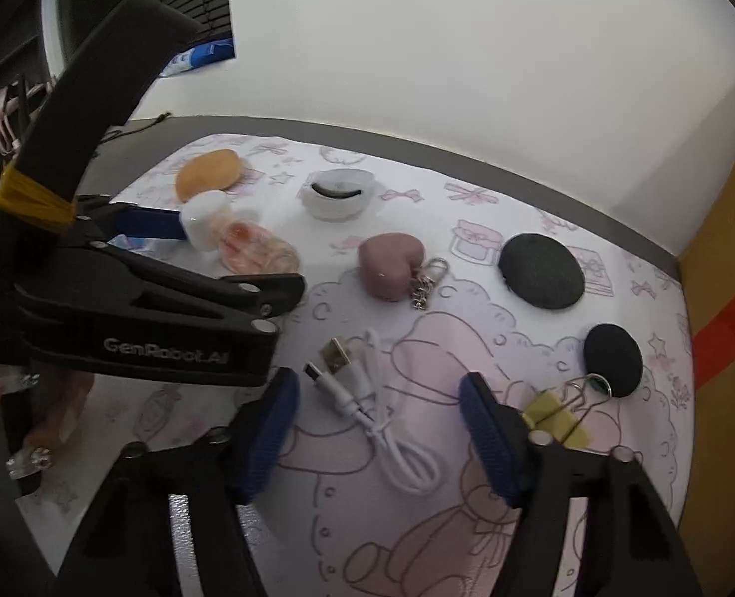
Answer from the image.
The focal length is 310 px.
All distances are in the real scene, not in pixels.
What's the spatial distance between pixel <221, 265> and pixel <583, 493>?
~198 millimetres.

Which of pixel <387, 343> and pixel <583, 493> is the camera farther from?
Pixel <387, 343>.

How far off is pixel <137, 219> from whoever took this picture?
~143 millimetres.

Estimate how far from the lens pixel <494, 335> is.
~138 millimetres.

Give me the range from the camera to pixel <402, 282>.
~141 millimetres.

So how far away from us is pixel <356, 147> in this picture?
~255 millimetres.

